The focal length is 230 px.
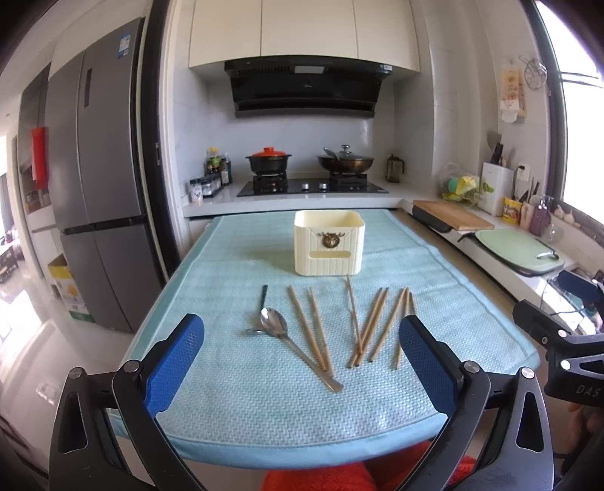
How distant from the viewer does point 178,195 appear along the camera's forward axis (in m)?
0.926

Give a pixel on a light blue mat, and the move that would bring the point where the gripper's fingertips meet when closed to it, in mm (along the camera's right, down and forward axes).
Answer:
[264, 393], offset (-49, 166, 151)

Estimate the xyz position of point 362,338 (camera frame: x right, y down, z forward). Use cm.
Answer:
(10.7, 15.0, 36.7)

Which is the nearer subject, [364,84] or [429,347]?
[429,347]

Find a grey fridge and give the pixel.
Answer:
[98,189]

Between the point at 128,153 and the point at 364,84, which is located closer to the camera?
the point at 128,153

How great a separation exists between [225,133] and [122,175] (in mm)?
757

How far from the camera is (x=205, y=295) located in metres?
0.495

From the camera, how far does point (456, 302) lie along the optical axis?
43.1 cm

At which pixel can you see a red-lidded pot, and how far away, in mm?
(269, 161), 1143 mm

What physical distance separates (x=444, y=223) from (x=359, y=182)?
1.985 feet

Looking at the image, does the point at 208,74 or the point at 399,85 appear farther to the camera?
the point at 399,85

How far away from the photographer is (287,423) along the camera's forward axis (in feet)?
0.781

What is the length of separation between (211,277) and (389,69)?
51.63 inches

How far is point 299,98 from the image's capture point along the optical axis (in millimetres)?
1173

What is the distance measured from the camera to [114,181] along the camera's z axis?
0.812 metres

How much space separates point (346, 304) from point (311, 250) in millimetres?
149

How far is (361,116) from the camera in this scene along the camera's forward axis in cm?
130.1

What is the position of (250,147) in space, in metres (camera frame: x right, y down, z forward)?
(-0.328, -0.674, 1.405)

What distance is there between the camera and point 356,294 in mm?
489

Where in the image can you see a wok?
(345, 162)

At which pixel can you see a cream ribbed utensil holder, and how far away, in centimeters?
[329,243], 51.5 centimeters
